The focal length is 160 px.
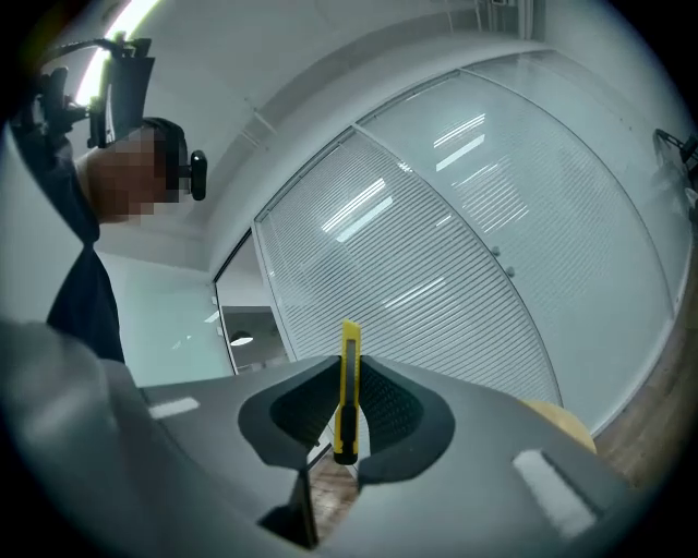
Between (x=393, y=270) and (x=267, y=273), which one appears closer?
(x=393, y=270)

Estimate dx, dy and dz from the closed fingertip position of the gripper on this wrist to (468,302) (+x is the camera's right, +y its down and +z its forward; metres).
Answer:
(0.479, 0.051, 0.465)

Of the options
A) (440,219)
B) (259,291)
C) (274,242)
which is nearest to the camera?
(440,219)

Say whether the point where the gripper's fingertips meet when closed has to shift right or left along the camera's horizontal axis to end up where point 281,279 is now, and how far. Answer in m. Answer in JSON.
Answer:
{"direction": "left", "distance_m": 0.459}

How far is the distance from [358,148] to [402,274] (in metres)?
0.89

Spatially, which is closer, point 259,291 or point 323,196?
point 323,196

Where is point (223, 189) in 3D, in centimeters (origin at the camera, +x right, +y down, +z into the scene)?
(-179.8, -123.6, 182.5)

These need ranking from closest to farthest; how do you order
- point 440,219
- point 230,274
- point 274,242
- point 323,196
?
point 440,219 < point 323,196 < point 274,242 < point 230,274

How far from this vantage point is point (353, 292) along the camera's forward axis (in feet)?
2.68

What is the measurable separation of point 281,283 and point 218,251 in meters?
1.26

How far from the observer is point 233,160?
1.60 m

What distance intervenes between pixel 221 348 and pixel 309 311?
1271 millimetres

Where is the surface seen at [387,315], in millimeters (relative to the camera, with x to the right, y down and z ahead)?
(169, 177, 722)

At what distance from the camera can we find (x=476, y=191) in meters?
0.59

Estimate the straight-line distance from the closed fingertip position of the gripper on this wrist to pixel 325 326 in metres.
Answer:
0.80

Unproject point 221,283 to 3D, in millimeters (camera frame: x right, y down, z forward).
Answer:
(-1570, 93, 1719)

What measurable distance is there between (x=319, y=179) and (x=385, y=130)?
0.56m

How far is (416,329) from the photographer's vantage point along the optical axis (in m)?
0.66

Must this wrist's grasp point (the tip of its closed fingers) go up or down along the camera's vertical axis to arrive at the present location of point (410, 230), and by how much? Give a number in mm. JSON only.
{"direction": "up", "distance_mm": 266}

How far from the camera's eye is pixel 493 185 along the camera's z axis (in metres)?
0.55

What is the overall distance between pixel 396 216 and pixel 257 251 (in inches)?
42.20

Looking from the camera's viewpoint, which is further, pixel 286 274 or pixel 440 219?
pixel 286 274

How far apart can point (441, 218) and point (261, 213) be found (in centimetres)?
137.2

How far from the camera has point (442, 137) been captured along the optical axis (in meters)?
0.68

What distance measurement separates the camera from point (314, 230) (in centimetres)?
100.2

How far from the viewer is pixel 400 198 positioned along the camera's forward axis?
76.2cm

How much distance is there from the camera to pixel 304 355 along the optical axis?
0.90 meters
